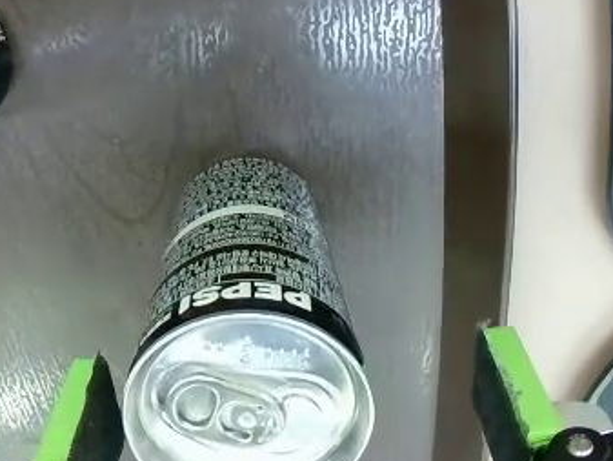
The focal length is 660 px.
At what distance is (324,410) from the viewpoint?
0.140 m

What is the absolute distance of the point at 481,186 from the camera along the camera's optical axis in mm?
245

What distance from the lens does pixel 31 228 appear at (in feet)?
0.771

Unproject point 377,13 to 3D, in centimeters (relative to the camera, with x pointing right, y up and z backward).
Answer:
(2.6, 7.6, -22.6)

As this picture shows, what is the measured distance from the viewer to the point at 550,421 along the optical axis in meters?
0.096

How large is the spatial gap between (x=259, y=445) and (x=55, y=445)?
0.156 feet

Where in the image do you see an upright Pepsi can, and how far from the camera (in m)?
[244, 372], 0.133 m

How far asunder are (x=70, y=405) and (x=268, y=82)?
14.2 centimetres

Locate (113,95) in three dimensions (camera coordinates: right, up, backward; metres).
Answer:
(-0.067, 0.047, -0.221)

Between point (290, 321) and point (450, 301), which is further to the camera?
point (450, 301)

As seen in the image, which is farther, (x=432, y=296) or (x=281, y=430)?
(x=432, y=296)

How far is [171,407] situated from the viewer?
134mm

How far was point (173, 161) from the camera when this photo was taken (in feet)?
0.768

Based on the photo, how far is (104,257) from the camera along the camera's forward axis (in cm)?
24.4

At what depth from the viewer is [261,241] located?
0.161 m

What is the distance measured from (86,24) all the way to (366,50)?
0.327 feet

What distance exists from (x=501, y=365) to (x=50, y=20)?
0.181 metres

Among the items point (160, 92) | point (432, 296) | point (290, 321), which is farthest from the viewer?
point (432, 296)
